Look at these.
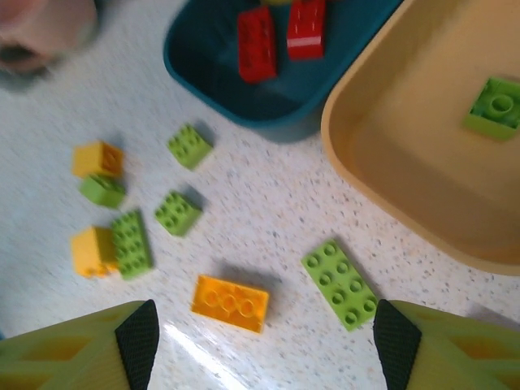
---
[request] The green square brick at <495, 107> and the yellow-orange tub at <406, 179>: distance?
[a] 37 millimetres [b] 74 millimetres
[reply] b
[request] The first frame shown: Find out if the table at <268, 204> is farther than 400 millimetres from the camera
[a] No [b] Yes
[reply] a
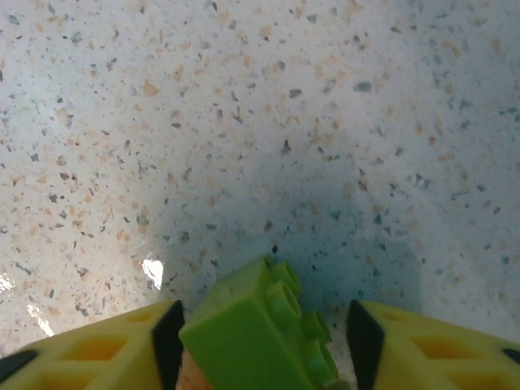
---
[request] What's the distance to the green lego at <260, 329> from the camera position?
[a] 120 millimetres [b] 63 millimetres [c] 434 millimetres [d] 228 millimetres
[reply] b
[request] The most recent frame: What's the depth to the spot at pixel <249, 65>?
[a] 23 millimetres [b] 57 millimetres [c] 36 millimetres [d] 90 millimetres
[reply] d
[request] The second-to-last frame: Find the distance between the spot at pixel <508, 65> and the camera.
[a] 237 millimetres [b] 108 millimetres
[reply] a
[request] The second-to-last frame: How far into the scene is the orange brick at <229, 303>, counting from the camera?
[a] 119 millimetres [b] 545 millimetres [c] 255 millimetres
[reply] c
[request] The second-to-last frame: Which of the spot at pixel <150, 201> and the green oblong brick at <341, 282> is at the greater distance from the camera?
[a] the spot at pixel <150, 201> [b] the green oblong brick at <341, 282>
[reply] a
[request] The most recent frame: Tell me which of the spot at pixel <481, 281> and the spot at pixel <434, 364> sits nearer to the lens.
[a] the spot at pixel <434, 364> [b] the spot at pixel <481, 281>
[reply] a
